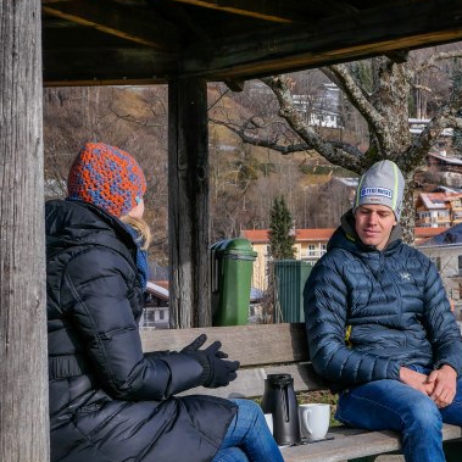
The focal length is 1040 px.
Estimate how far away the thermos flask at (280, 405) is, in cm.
403.5
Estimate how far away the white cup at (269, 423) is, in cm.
402.7
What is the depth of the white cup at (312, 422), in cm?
413.7
